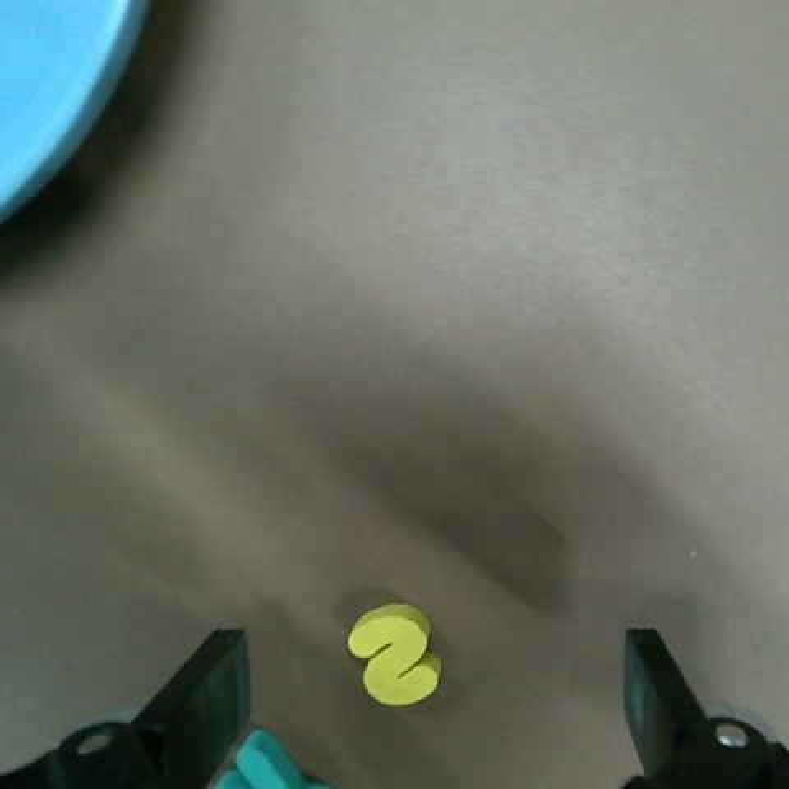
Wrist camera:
tool tip to the blue plate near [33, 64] (centimetres): 16.5
